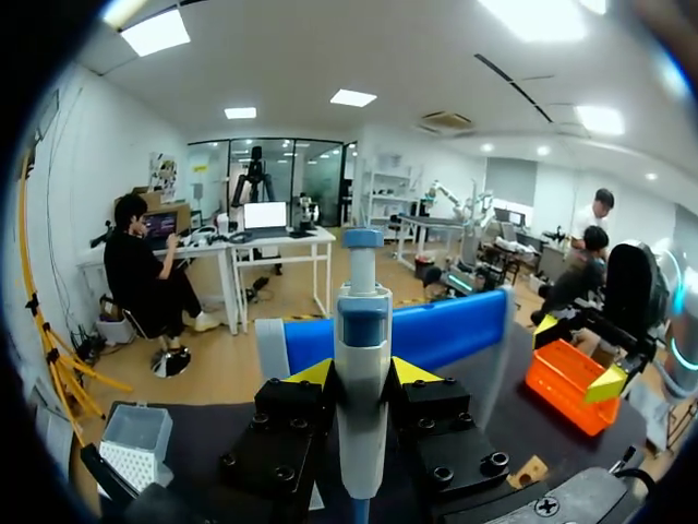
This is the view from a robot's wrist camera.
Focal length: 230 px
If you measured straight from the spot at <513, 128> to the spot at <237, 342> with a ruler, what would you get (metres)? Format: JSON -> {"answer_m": 4.77}
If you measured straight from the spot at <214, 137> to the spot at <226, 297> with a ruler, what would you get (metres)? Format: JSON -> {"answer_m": 4.74}
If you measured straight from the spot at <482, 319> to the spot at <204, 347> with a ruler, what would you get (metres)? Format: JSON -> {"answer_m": 1.87}
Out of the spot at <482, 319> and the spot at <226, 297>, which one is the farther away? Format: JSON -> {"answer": "spot at <226, 297>"}
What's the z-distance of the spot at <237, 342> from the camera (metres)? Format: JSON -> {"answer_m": 1.57}
